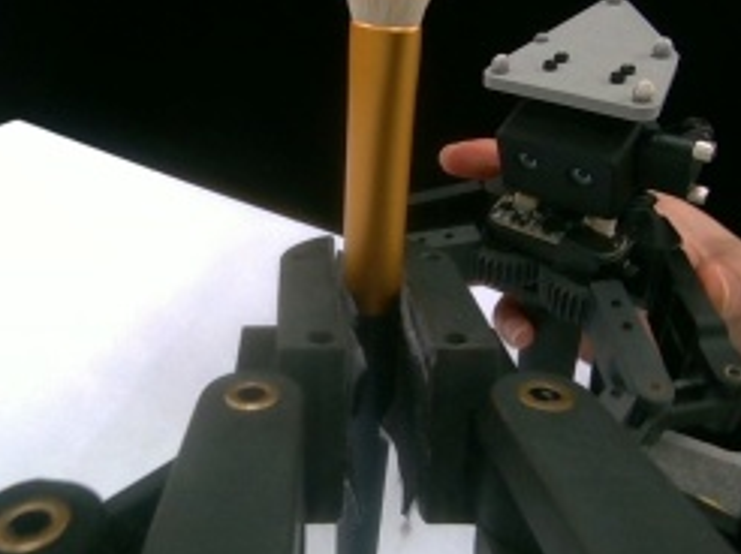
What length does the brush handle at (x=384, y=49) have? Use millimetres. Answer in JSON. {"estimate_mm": 40}
